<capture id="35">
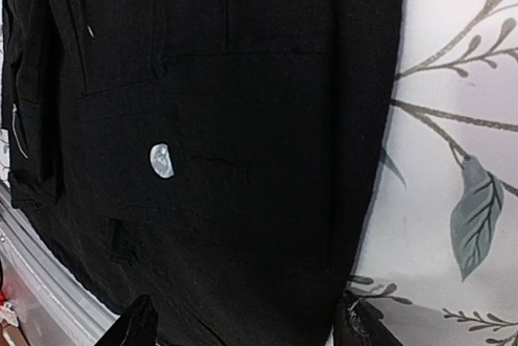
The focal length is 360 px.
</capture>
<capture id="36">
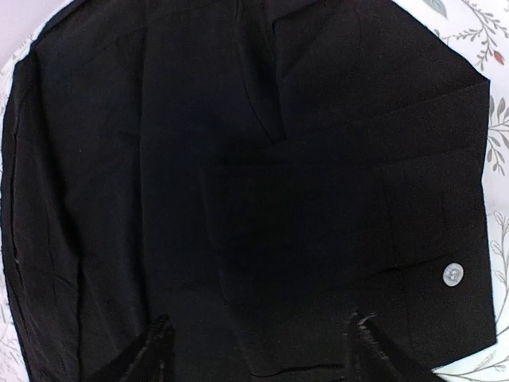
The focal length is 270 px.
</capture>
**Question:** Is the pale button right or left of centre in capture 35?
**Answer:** Left

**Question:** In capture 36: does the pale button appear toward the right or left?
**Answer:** Right

